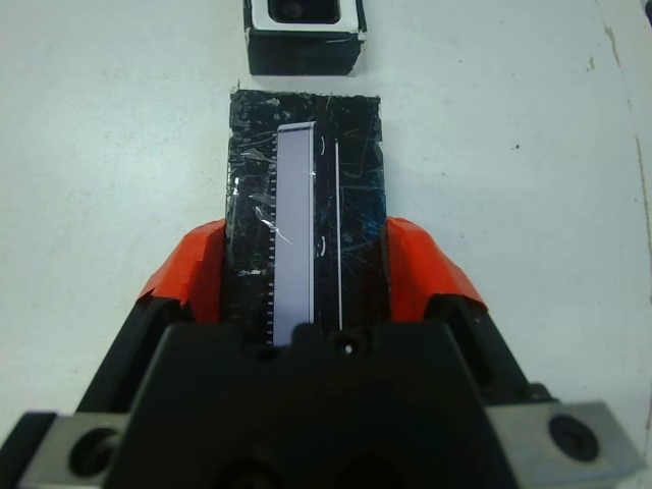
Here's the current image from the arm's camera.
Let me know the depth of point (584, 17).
16.7 centimetres
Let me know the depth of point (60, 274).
12.2 centimetres
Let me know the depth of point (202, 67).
14.3 centimetres
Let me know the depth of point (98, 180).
13.0 centimetres
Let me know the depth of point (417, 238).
10.0 centimetres
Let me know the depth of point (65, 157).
13.1 centimetres
